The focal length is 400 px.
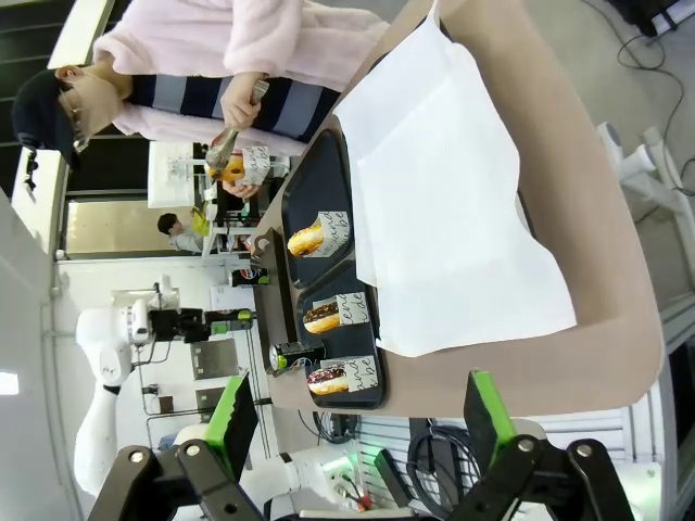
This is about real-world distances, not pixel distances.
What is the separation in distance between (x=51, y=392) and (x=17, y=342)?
65.5 cm

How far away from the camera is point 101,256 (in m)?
3.273

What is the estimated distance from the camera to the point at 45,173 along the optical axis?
2.865 metres

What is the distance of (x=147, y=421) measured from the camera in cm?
300.1

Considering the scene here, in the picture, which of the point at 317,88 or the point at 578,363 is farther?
the point at 317,88

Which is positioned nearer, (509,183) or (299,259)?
(509,183)

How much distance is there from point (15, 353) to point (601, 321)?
3266 millimetres

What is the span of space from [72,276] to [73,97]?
3.283 m

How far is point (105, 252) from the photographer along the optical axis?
133.41 inches

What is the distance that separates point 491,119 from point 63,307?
152.39 inches

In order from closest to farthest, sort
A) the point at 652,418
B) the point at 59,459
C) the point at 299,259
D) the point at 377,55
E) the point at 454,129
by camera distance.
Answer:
the point at 652,418 < the point at 454,129 < the point at 377,55 < the point at 299,259 < the point at 59,459

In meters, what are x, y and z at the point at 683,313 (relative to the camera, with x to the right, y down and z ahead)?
(0.422, 0.050, 0.355)

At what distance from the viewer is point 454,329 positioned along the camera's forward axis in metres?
0.429

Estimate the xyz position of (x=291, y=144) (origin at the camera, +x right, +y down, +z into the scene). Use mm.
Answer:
(-112, -287, 853)

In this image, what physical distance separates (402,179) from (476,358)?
24.6 cm

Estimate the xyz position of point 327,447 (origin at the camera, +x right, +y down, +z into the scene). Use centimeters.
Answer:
(-3.6, 44.0, 93.1)

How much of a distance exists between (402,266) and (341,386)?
251 millimetres

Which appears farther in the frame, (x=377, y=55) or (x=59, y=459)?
(x=59, y=459)

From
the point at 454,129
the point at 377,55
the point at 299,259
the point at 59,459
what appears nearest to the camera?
the point at 454,129

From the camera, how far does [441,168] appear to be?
0.439 meters

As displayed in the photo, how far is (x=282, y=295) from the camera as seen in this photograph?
92.7cm

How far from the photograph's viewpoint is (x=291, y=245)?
72.1 cm

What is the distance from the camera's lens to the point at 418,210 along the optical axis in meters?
0.476
